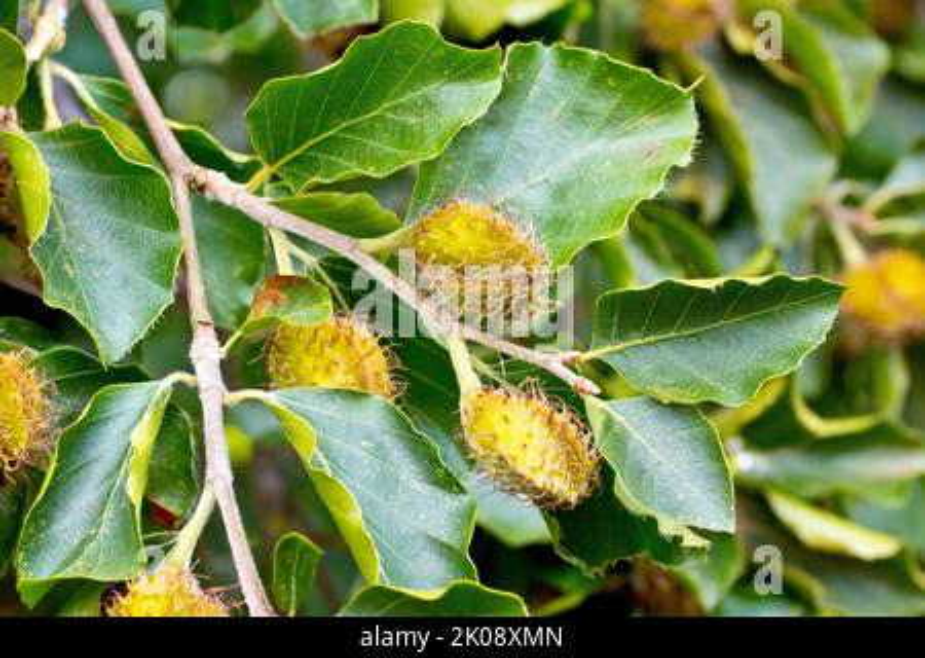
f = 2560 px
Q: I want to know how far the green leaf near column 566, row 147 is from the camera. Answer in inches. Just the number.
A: 17.3
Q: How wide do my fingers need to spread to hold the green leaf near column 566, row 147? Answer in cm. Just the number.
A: 3.5
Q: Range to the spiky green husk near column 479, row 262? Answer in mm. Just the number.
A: 414
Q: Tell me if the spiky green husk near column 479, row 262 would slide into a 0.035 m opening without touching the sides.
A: yes
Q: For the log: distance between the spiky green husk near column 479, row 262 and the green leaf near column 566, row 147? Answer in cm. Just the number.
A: 3.6
